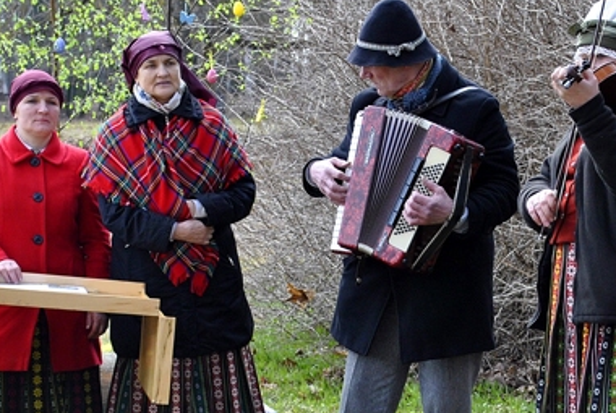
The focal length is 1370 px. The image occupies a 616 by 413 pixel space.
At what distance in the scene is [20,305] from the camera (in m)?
4.94

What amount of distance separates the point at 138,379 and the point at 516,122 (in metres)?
3.42

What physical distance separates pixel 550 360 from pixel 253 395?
1753 millimetres

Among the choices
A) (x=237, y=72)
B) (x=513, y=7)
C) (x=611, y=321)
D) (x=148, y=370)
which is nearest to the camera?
(x=611, y=321)

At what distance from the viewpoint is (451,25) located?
346 inches

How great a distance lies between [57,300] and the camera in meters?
4.95

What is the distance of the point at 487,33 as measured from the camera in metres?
8.50

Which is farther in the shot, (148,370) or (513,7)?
(513,7)

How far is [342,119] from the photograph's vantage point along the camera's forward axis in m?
9.50

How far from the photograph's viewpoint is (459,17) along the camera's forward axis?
871 centimetres

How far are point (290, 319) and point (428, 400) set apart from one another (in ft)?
17.7

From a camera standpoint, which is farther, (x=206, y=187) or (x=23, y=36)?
(x=23, y=36)

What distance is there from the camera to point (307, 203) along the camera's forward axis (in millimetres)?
10013

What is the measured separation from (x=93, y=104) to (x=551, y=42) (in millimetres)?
4598

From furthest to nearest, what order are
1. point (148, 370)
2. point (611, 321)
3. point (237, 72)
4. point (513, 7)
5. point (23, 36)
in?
point (23, 36), point (237, 72), point (513, 7), point (148, 370), point (611, 321)

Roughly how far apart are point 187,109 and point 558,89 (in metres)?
2.15

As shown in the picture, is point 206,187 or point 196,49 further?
point 196,49

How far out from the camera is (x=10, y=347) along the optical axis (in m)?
5.63

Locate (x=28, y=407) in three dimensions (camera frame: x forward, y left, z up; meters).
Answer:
(5.70, 1.14, -0.83)

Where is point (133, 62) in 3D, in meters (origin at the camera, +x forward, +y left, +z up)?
(5.70, 0.71, 0.59)

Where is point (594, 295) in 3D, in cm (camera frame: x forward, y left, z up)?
(422, -89, -28)

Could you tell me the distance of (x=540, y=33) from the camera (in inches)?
326

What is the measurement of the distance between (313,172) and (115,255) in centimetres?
107
